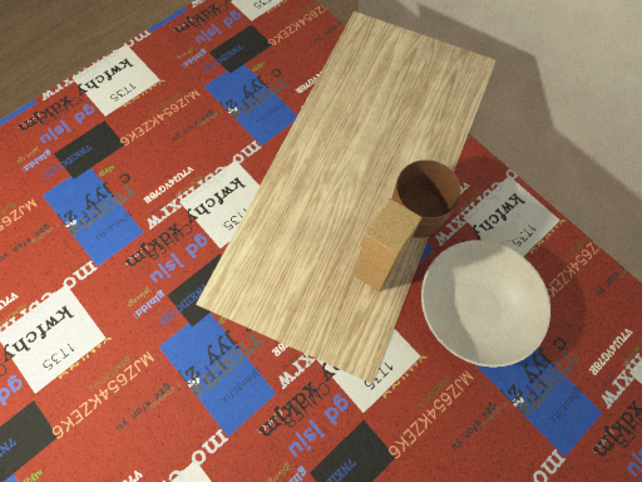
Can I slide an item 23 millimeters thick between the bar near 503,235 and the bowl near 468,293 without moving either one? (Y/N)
Y.
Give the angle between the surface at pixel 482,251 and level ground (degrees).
59 deg.
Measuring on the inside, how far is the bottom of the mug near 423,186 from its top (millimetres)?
85 millimeters.
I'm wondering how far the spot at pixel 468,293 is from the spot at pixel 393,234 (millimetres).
227 millimeters.
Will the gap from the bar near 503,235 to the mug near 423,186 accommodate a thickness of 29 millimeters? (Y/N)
Y.
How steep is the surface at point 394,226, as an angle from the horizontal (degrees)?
0 deg.
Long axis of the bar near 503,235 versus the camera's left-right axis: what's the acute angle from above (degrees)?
19 deg.
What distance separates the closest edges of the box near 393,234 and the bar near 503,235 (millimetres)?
140 millimeters.
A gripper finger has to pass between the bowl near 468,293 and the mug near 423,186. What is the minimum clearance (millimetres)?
38 millimeters.
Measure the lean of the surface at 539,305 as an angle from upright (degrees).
28 deg.
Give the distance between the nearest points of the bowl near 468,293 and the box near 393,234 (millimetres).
42 millimeters.
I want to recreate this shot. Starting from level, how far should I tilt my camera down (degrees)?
69 deg.
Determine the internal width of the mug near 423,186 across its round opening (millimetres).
93 millimeters.
